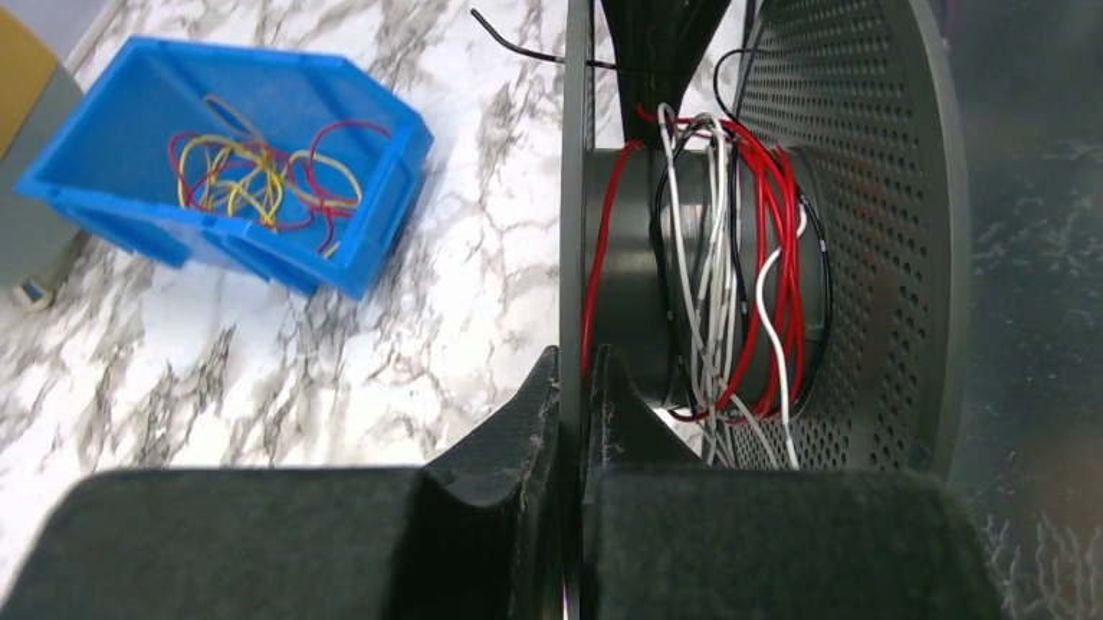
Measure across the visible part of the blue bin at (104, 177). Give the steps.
Actual span: about 25.8 cm
Opposite edges: (65, 123), (418, 194)
Span in the image = sqrt((418 - 65)^2 + (194 - 123)^2) = 360 px
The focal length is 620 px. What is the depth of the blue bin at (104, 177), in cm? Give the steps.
Depth = focal length * actual span / span in the image = 620 * 25.8 / 360 = 44.4 cm
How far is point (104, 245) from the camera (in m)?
0.548
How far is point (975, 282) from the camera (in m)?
0.424
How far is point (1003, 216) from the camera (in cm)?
44.2
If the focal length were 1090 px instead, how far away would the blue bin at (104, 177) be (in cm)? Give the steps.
Depth = focal length * actual span / span in the image = 1090 * 25.8 / 360 = 78.1 cm
